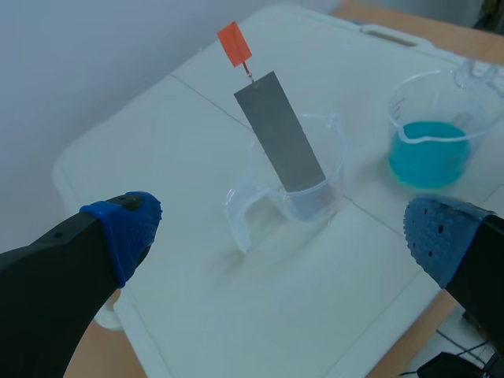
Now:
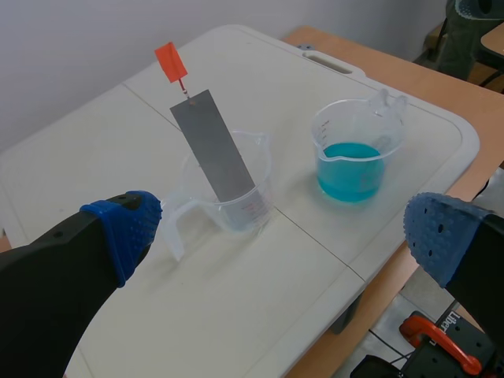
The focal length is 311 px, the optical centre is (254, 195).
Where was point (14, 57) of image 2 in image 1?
[71, 56]
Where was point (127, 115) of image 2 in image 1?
[179, 105]
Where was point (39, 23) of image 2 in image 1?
[93, 19]
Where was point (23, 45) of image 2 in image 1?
[79, 43]
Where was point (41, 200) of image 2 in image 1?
[104, 193]
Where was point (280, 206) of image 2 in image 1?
[350, 194]
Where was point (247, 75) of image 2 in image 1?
[301, 57]
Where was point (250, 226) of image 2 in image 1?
[318, 216]
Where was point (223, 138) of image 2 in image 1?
[290, 123]
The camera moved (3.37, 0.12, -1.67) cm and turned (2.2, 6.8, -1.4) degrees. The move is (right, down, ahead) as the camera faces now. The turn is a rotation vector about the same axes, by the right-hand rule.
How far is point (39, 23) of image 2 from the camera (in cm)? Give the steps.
Same point in image 1: (93, 19)
Lens distortion: small
With the camera's turn undone = (93, 19) rotated by (-2.2, -6.8, 1.4) degrees = (52, 18)
Parallax in x = 52 − 39 = 13 px
Pixels from centre = 52 − 254 = -202 px
Depth = (focal length × move right − pixels from centre × move ahead) / parallax = (311 × 3.37 − (-202) × (-1.67)) / 13 = (1048.07 − 337.34) / 13 = 710.73 / 13 = 54.7 cm
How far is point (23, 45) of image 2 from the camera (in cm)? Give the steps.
Same point in image 1: (79, 43)
Lens distortion: small
With the camera's turn undone = (79, 43) rotated by (-2.2, -6.8, 1.4) degrees = (35, 42)
Parallax in x = 35 − 23 = 12 px
Pixels from centre = 35 − 254 = -219 px
Depth = (focal length × move right − pixels from centre × move ahead) / parallax = (311 × 3.37 − (-219) × (-1.67)) / 12 = (1048.07 − 365.73) / 12 = 682.34 / 12 = 56.9 cm
